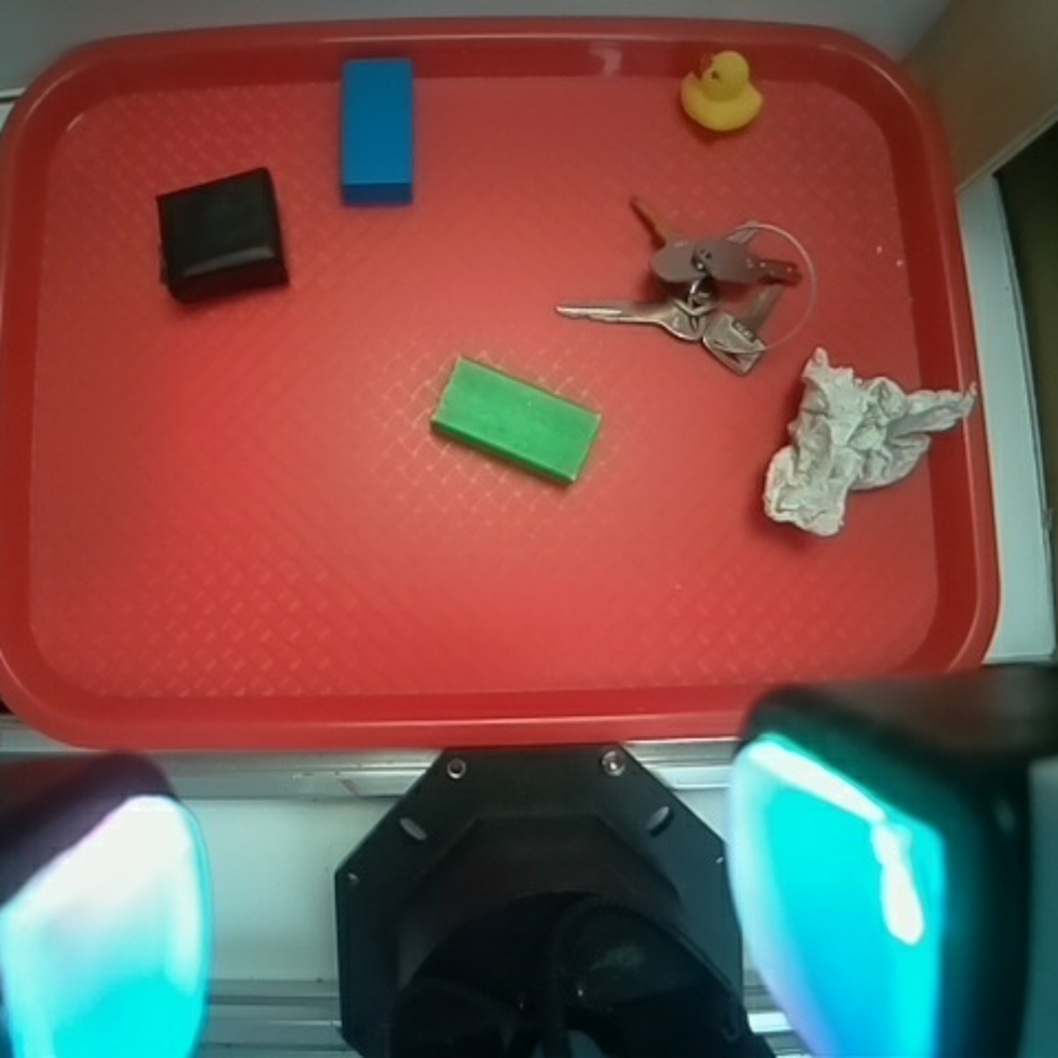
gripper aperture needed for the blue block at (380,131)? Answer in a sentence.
Width-wise, the blue block at (380,131) comes in at 29 mm.

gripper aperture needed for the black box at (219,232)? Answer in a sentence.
Width-wise, the black box at (219,232) comes in at 48 mm.

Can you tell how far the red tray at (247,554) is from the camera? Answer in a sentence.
The red tray at (247,554) is at a depth of 289 mm.

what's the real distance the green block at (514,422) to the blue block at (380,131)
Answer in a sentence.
A string stretched from the green block at (514,422) to the blue block at (380,131) would measure 136 mm.

